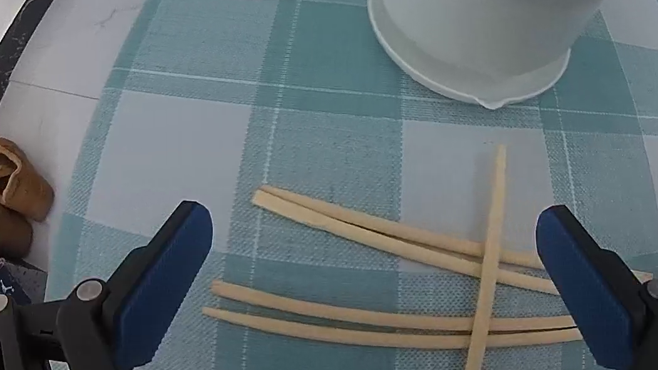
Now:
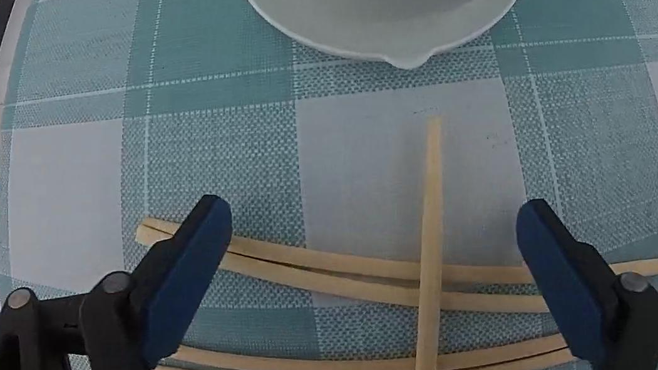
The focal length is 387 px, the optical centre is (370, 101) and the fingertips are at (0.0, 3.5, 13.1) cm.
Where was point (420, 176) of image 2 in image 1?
[488, 185]
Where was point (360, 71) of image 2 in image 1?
[450, 108]
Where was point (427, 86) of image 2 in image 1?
[494, 127]
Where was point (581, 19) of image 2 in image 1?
[600, 99]
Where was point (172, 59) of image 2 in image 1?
[303, 70]
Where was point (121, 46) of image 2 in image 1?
[252, 49]
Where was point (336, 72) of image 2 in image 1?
[433, 106]
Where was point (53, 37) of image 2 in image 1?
[179, 25]
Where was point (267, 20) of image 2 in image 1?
[392, 57]
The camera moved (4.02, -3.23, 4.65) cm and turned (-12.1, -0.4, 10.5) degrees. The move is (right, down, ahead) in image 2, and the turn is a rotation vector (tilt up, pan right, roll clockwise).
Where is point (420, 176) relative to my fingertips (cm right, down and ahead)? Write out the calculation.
In image 1: (488, 185)
Lens distortion: small
Without the rotation = (488, 185) rotated by (12.1, 0.4, -10.5) degrees = (495, 80)
Parallax in y = 80 - 176 = -96 px
Pixels from centre = 80 - 101 = -21 px
Depth = (focal length * move down - pixels from centre * move ahead) / parallax = (387 * (-3.23) - (-21) * 4.65) / (-96) = (-1250.01 - (-97.65)) / (-96) = -1152.36 / (-96) = 12.0 cm
Right of the camera = (x - centre x) * depth / focal length = (420 - 370) * 12.0 / 387 = 1.6 cm
Down from the camera = (y - centre y) * depth / focal length = (176 - 101) * 12.0 / 387 = 2.3 cm
Offset = (right, down, depth) - fingertips = (1.6, 2.3, 12.0) - (0.0, 3.5, 13.1) = (1.6, -1.2, -1.1) cm
If I closed now, would that point be between the fingertips? maybe
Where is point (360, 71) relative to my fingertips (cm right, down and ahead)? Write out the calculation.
In image 1: (450, 108)
Lens distortion: small
Without the rotation = (450, 108) rotated by (12.1, 0.4, -10.5) degrees = (447, 10)
Parallax in x = 447 - 360 = 87 px
Pixels from centre = 447 - 370 = 77 px
Depth = (focal length * move right - pixels from centre * move ahead) / parallax = (387 * 4.02 - 77 * 4.65) / 87 = (1555.74 - 358.05) / 87 = 1197.69 / 87 = 13.8 cm
Right of the camera = (x - centre x) * depth / focal length = (360 - 370) * 13.8 / 387 = -0.4 cm
Down from the camera = (y - centre y) * depth / focal length = (71 - 101) * 13.8 / 387 = -1.1 cm
Offset = (right, down, depth) - fingertips = (-0.4, -1.1, 13.8) - (0.0, 3.5, 13.1) = (-0.4, -4.6, 0.7) cm
If I closed now, would that point be between the fingertips? no
